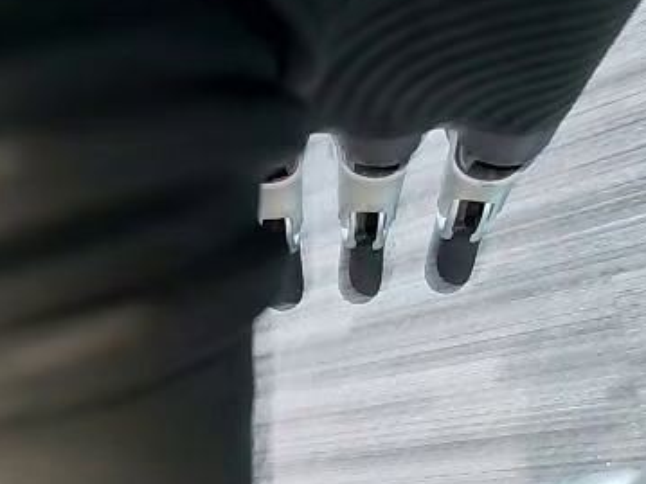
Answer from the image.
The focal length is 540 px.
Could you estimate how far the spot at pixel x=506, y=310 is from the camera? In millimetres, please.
547 mm
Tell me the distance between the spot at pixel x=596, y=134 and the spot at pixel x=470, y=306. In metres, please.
0.212 m
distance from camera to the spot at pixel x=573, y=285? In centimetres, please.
53.0 cm
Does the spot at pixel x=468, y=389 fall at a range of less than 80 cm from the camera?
yes
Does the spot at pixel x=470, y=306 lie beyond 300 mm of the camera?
yes
